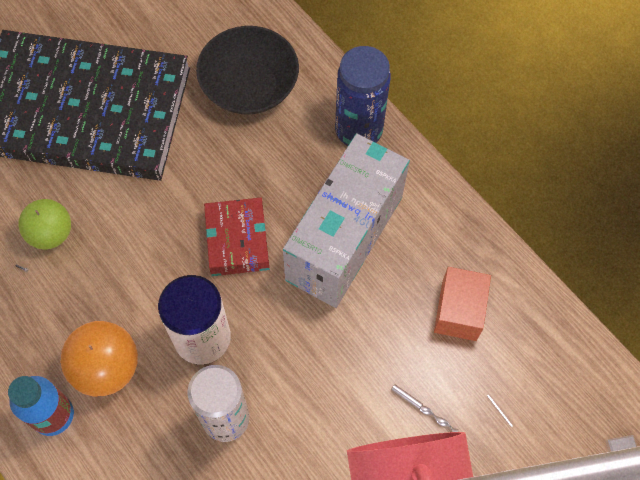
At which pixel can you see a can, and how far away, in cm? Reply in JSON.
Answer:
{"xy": [219, 402], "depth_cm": 88.9}

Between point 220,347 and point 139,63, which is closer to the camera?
point 220,347

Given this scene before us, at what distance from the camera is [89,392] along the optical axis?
3.219 ft

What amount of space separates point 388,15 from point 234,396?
132.6 cm

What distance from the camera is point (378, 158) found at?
103.3cm

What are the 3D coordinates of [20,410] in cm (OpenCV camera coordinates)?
(-30.5, 17.4, 92.7)

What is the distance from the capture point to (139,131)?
3.706 ft

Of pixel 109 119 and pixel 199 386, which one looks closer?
pixel 199 386

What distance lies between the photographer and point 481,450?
3.300ft

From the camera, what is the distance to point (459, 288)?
3.376 feet

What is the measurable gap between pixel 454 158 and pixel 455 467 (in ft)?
4.42

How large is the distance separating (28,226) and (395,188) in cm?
42.6

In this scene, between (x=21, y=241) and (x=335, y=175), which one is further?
(x=21, y=241)

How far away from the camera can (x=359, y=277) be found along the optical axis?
3.560 feet

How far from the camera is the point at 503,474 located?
530mm

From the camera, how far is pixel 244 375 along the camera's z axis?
1.04 metres

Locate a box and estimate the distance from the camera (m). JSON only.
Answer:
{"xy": [345, 220], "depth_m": 1.003}

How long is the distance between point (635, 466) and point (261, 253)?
1.987 ft

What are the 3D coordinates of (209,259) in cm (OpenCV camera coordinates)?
(-12.9, 2.3, 106.2)
